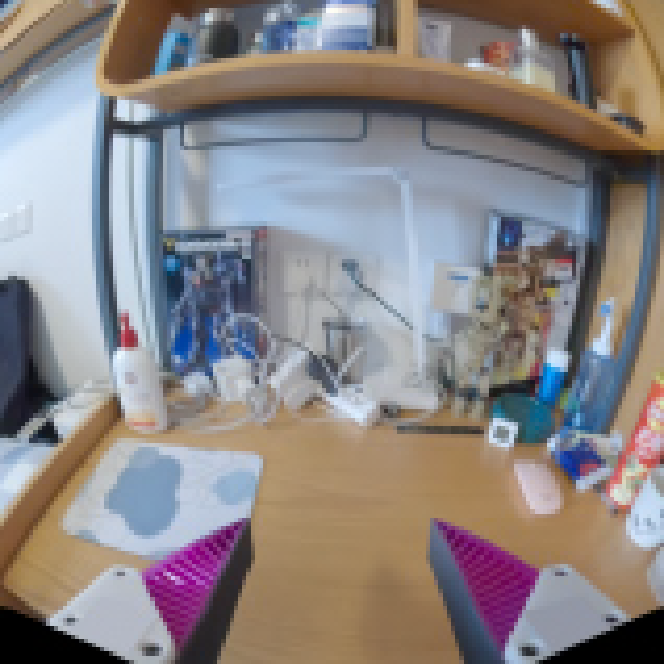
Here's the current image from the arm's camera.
Find the depth of the white bottle at x=139, y=377. [metres] 0.509 metres.
Need the farther of the light grey mouse mat at x=160, y=494 and point x=198, y=302 from the camera. Point x=198, y=302.
Would you say point x=565, y=235 is behind the bare wooden desk at x=336, y=503, depth-wise, from the camera's view? True or false? True.
Could you figure out which of point x=369, y=210 and point x=77, y=315 is farther away? Point x=77, y=315.
For this image, is the camera closer to point x=102, y=252 or not, when compared with point x=590, y=198? True or false? True.
